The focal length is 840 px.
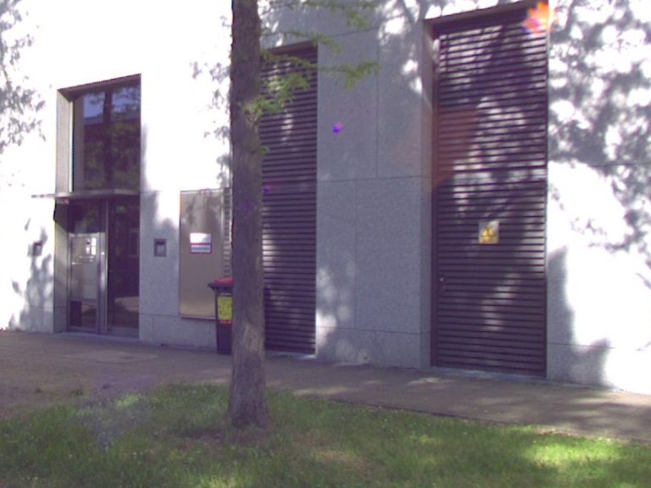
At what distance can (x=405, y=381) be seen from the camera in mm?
10225

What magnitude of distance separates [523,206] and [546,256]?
620 mm

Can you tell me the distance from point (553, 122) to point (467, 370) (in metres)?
3.00

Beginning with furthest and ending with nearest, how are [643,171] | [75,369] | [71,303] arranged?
[71,303], [75,369], [643,171]

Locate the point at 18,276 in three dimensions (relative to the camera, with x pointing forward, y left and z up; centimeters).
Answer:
(1462, 558, -59)

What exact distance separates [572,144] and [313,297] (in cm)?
386

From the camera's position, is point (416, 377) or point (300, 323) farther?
point (300, 323)

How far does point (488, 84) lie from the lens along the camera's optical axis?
34.5ft

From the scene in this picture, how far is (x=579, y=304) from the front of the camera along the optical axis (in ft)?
31.8

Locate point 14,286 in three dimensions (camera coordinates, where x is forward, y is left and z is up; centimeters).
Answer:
(1468, 569, -77)

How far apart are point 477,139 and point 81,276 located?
750 cm

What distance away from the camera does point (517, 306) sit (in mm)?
10293

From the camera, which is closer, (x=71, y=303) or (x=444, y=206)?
(x=444, y=206)

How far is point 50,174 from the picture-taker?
14.2 meters

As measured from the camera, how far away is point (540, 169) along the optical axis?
10199 millimetres

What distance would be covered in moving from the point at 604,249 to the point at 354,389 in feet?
9.90

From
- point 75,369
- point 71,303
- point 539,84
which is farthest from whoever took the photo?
point 71,303

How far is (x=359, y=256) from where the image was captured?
11.1 m

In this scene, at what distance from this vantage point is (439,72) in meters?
10.9

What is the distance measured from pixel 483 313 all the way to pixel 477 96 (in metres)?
2.55

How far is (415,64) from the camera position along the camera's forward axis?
10.7 metres

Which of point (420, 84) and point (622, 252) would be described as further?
point (420, 84)

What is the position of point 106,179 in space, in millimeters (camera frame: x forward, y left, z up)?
(20496, 5515, 1583)
